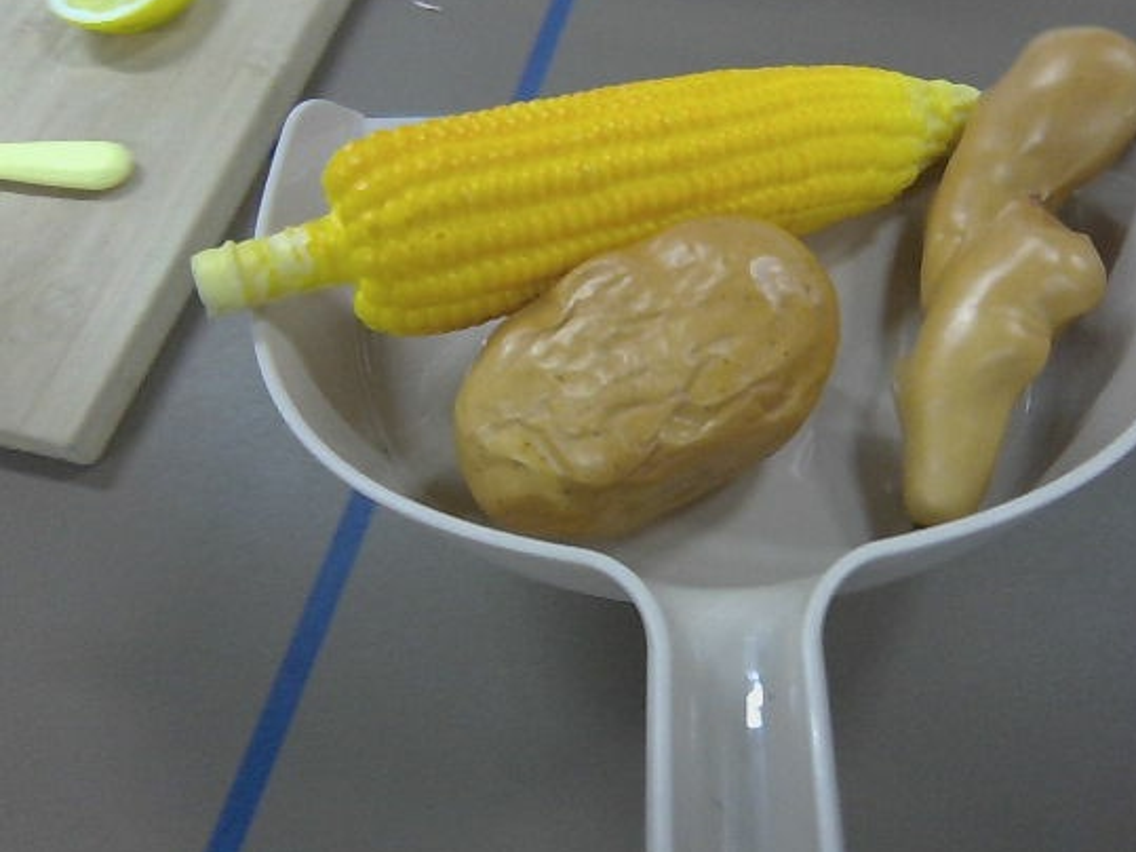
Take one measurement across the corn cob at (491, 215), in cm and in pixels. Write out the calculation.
Real size ~ 17.8 cm
Endpoints: (192, 273), (962, 124)
Apparent size = sqrt((962 - 192)**2 + (273 - 124)**2) = 784 px
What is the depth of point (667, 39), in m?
0.428
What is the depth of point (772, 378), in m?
0.192
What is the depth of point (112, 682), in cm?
30.7
